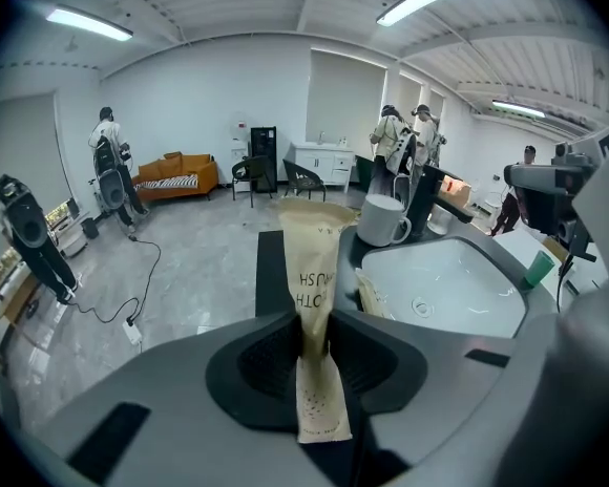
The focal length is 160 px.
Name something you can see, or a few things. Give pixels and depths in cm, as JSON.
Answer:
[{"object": "toothbrush", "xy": [313, 275], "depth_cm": 7.6}]

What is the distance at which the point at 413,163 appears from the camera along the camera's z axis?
141.3 cm

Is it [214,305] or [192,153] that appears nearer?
[214,305]

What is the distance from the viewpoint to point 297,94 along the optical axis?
6.525 ft

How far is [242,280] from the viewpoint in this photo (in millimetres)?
1155

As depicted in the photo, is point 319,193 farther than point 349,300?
Yes

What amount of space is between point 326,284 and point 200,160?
3.031 meters

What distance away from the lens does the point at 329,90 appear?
2.041 metres

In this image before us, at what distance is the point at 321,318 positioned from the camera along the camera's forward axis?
7.8cm

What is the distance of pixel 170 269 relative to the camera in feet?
3.771

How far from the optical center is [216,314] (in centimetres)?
92.9

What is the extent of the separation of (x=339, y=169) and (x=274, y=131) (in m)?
1.201

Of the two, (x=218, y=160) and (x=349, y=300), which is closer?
(x=349, y=300)

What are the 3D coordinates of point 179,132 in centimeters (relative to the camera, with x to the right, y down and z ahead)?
(-210.6, -180.2, 187.4)

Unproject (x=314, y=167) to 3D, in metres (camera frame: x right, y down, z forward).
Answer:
(0.155, -1.219, 2.361)

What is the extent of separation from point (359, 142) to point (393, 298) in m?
3.346

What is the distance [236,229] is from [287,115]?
2086 mm

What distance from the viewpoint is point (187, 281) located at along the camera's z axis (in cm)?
108.3
